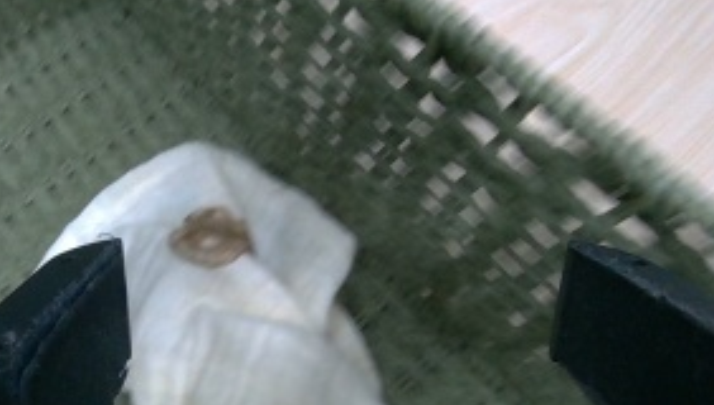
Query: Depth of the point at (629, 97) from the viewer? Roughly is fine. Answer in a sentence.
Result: The camera is separated from the point at (629, 97) by 28 cm.
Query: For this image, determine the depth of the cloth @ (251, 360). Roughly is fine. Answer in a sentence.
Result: The cloth @ (251, 360) has a depth from the camera of 16 cm.
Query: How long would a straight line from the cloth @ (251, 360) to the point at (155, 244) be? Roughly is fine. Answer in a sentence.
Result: Going straight from the cloth @ (251, 360) to the point at (155, 244) covers 6 cm.
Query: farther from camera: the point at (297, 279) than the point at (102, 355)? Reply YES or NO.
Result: YES
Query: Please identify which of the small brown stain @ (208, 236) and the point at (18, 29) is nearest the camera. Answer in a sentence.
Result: Between the small brown stain @ (208, 236) and the point at (18, 29), the one that comes first in depth is the small brown stain @ (208, 236).
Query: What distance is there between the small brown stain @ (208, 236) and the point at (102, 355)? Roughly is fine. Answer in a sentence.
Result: The Euclidean distance from the small brown stain @ (208, 236) to the point at (102, 355) measures 11 cm.
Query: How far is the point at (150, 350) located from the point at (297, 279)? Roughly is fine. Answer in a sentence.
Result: Taking depth into account, the point at (150, 350) and the point at (297, 279) are 5 cm apart.
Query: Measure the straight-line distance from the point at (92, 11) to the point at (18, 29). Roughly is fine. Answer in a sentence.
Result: The segment joining the point at (92, 11) and the point at (18, 29) has a length of 4 cm.
